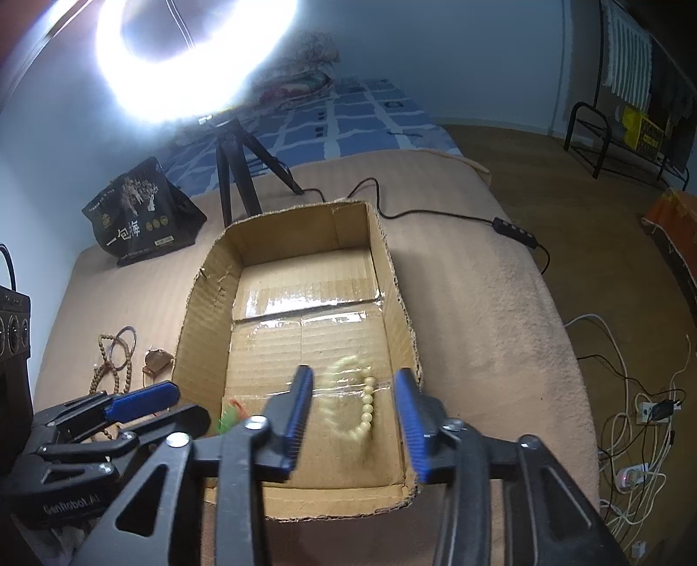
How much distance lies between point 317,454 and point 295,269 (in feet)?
0.632

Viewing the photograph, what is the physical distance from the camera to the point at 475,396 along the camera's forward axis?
0.195 meters

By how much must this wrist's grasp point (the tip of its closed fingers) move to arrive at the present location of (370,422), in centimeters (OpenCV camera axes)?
(1.4, 5.5, 6.1)

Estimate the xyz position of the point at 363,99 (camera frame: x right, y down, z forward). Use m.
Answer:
(0.046, -0.723, 0.755)

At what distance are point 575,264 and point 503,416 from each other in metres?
0.800

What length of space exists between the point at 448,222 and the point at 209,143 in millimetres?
904

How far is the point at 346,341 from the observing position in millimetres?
237

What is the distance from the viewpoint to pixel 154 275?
35.1 cm

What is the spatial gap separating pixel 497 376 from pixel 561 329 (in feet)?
0.345

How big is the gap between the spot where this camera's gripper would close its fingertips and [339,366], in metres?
0.097

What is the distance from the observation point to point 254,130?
2.354ft

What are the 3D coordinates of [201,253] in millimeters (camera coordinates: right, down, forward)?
(-225, -75, 356)

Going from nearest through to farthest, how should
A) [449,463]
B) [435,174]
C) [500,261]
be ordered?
1. [449,463]
2. [500,261]
3. [435,174]

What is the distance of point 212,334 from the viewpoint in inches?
9.08

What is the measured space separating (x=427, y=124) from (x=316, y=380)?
25.57 inches

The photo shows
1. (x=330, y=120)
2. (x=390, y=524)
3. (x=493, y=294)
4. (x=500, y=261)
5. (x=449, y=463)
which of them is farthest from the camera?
(x=330, y=120)

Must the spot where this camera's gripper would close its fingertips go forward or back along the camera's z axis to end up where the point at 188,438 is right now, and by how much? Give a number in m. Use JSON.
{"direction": "back", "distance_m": 0.065}

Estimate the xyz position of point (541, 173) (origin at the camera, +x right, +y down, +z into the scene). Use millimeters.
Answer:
(919, -624, 938)

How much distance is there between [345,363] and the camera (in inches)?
8.82

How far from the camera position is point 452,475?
0.060 metres

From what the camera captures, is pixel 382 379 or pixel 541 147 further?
pixel 541 147

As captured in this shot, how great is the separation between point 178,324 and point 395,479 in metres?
0.295

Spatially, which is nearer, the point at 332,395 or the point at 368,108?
the point at 332,395

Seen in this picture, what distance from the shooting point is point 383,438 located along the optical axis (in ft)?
0.596

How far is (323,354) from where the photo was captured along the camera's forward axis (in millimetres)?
233

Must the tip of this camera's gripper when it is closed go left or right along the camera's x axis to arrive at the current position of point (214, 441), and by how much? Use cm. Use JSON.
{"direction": "left", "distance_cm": 4.4}

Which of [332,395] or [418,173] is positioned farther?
[418,173]
